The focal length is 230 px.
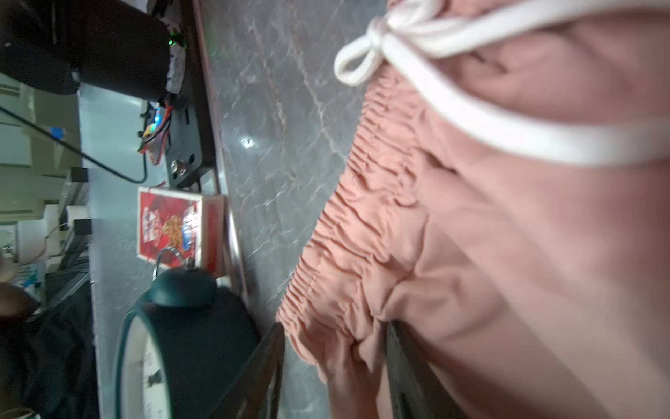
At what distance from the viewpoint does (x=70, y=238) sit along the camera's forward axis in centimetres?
51.5

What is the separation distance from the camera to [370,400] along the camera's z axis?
0.098m

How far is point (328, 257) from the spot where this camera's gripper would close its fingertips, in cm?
3.0

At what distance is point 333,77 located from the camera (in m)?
0.117

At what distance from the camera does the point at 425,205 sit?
3.19 inches

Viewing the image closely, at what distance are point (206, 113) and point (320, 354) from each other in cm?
17.9

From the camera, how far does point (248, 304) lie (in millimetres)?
162

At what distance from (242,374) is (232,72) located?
17.7cm

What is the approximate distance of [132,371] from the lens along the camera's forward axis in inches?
6.16

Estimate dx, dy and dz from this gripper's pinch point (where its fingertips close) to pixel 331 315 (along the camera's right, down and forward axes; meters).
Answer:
(0.001, -0.004, 0.010)

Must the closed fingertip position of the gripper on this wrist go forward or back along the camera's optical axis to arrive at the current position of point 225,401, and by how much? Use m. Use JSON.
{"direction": "back", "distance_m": 0.035}

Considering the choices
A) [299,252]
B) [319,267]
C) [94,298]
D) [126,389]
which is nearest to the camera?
[319,267]

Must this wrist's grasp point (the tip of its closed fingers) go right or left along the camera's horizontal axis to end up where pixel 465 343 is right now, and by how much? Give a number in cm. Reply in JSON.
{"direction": "right", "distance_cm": 4.5}

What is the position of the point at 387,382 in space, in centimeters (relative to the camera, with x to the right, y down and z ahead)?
(2.3, 6.8, 9.6)

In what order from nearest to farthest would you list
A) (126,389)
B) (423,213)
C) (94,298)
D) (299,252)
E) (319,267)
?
(423,213), (319,267), (299,252), (126,389), (94,298)

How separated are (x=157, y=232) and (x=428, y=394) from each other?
8.44 inches

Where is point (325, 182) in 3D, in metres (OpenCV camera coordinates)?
(-0.003, -0.010, 0.121)

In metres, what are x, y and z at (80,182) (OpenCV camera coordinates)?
(-0.538, -0.041, 0.506)

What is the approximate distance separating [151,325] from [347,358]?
0.347 feet

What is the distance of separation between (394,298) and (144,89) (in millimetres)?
222

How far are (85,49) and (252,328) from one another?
0.197 m

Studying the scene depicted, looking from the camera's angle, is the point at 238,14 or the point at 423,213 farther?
the point at 238,14

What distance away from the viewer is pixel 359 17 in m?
0.108

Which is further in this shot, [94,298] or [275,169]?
[94,298]

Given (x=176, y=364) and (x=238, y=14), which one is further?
(x=238, y=14)

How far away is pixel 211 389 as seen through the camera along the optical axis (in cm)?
12.0

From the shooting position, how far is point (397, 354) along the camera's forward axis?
0.077 metres
